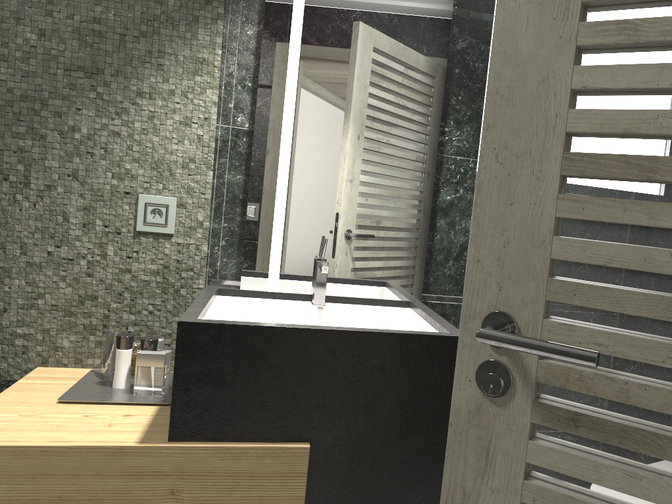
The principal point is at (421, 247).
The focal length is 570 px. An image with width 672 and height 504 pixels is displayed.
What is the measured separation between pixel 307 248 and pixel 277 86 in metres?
0.59

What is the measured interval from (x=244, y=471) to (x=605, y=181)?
1224mm

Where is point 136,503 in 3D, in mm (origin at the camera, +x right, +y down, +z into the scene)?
(-735, 658, 1477)

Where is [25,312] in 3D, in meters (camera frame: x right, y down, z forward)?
(-1.35, 0.22, 1.95)

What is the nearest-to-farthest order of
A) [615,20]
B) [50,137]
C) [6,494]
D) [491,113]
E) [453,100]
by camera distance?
[615,20]
[491,113]
[6,494]
[50,137]
[453,100]

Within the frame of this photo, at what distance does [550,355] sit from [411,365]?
2.90ft

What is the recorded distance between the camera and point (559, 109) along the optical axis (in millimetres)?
889

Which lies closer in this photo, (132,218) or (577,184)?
(577,184)

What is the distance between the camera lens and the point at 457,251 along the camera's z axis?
2.30m

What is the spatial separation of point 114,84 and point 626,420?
1.92 m

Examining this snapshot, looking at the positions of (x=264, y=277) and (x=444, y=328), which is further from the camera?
(x=264, y=277)

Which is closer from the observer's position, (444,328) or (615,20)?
(615,20)

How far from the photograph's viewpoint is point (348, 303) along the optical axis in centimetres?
216

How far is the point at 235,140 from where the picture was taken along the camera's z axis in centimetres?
206

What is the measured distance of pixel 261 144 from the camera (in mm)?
2042

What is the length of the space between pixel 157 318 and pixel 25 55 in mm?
969

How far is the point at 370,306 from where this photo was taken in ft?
7.09

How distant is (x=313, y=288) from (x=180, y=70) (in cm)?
89

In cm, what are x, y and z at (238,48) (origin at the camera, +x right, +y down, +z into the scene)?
(-65, -71, 204)

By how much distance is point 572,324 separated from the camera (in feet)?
2.89

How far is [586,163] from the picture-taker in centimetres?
87

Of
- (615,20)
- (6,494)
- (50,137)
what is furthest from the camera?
(50,137)

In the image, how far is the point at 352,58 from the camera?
209cm
